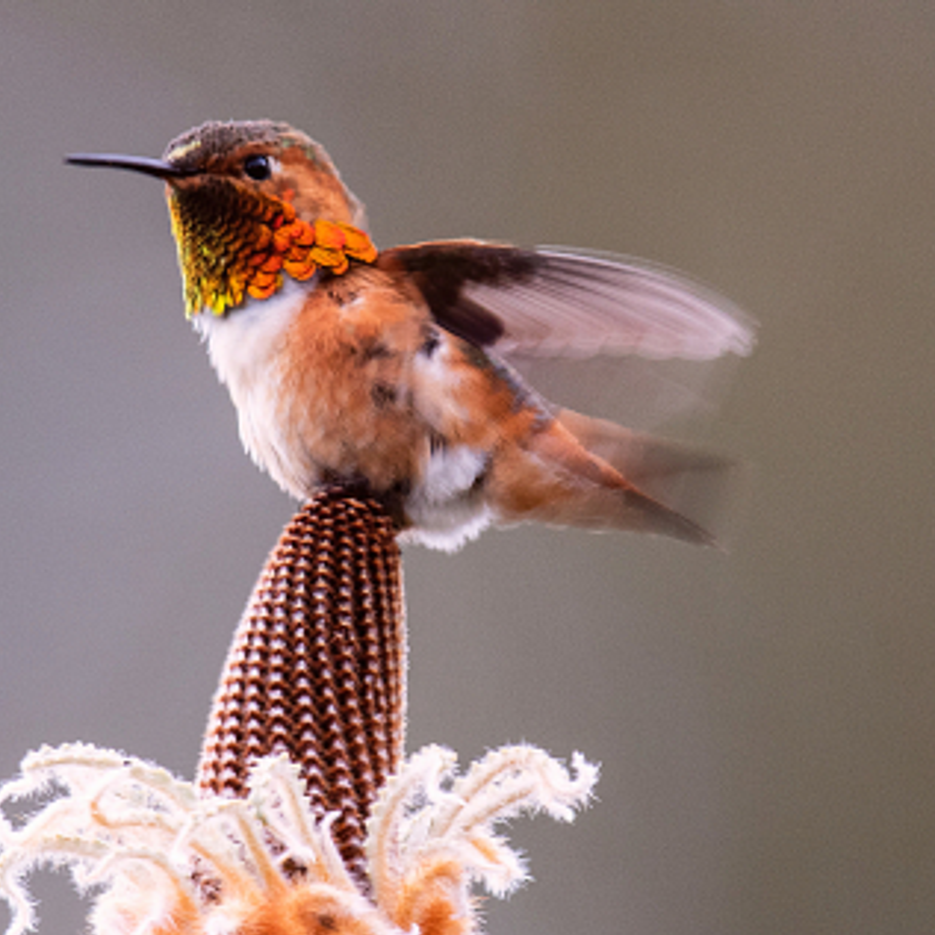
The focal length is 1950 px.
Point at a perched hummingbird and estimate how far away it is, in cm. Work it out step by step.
Position in the image: (423, 346)
Edge pixels: (69, 157), (718, 488)
Apparent size = sqrt((718 - 69)^2 + (488 - 157)^2) = 729 px
Real size ≈ 9.2 cm
Distance = focal length * real size / apparent size = 1950 * 9.2 / 729 = 24.6 cm
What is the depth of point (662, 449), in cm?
25.4
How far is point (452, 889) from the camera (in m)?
0.210
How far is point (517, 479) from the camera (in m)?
0.246
